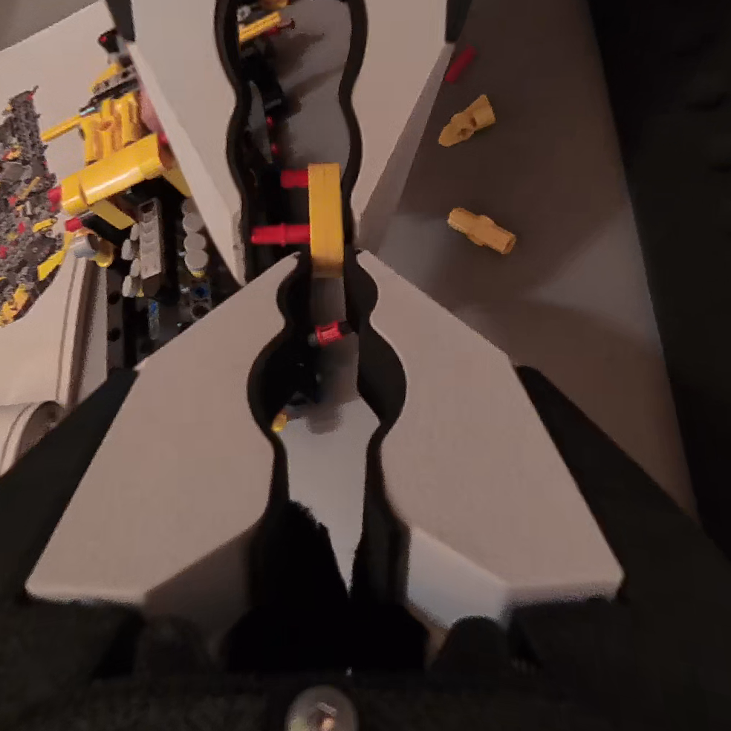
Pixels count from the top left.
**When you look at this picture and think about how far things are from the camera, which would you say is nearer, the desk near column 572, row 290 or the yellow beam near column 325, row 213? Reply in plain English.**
The yellow beam sits closer.

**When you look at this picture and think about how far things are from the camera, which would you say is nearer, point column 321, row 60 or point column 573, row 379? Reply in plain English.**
Point column 573, row 379 sits closer.

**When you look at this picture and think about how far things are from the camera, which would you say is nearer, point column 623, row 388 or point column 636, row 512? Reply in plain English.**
Point column 636, row 512 sits closer.

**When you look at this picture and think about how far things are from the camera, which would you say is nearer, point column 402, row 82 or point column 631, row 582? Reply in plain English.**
Point column 631, row 582 sits closer.

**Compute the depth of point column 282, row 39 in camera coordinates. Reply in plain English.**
Depth: 27.5cm.

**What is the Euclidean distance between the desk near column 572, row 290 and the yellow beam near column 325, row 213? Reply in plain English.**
I get 9.0cm.

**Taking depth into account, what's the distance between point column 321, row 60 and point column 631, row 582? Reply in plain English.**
It's about 25.8cm.

